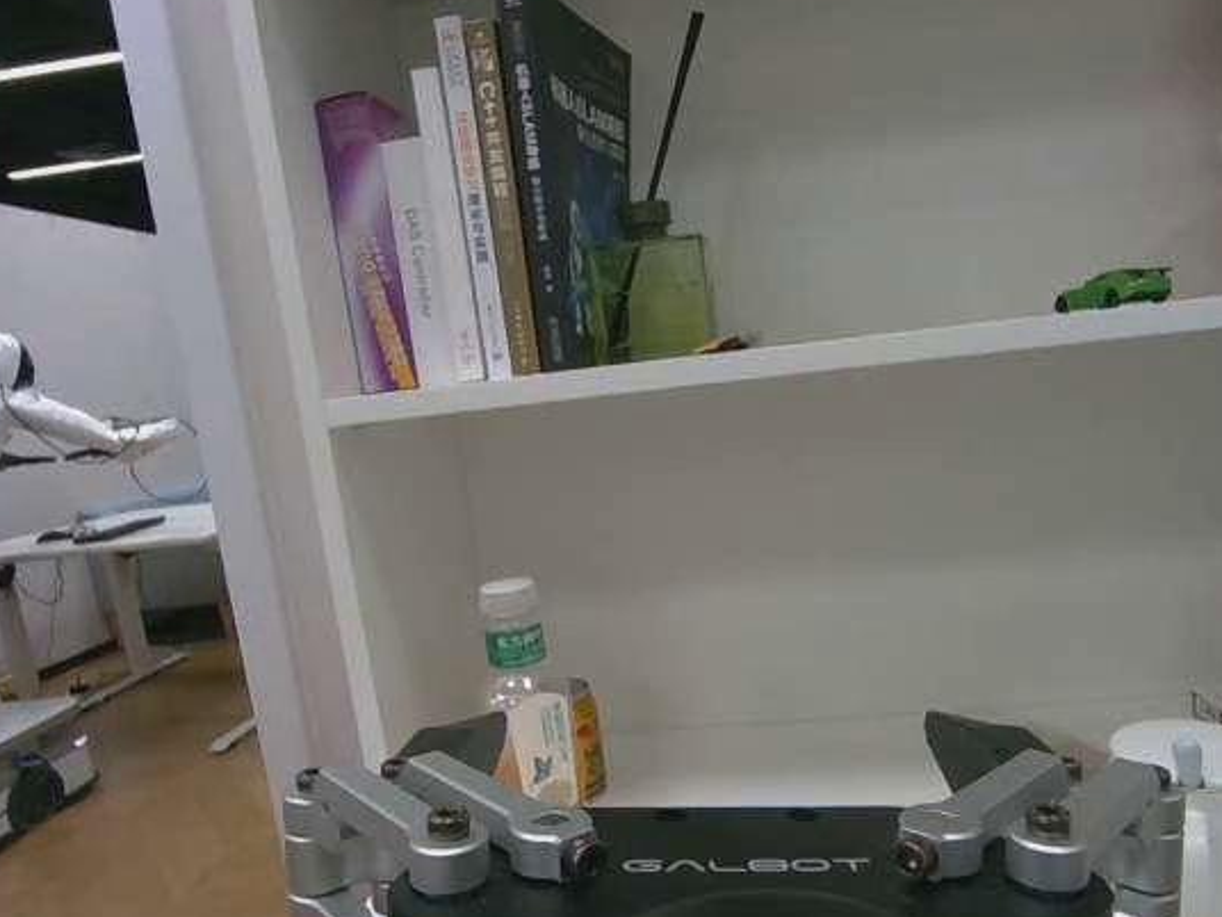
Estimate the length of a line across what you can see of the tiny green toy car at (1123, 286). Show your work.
True span ~ 7.2 cm
Opposite edges: (1059, 294), (1172, 281)
Span in the image = sqrt((1172 - 1059)**2 + (294 - 281)**2) = 114 px
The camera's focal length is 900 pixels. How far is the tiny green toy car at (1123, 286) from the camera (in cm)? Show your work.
Distance from the camera = focal length * true span / span in the image = 900 * 7.2 / 114 = 56.8 cm
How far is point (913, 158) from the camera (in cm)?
74.4
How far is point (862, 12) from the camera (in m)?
0.727
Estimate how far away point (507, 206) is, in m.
0.606
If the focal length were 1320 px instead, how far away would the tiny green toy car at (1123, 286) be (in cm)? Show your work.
Distance from the camera = focal length * true span / span in the image = 1320 * 7.2 / 114 = 83.4 cm
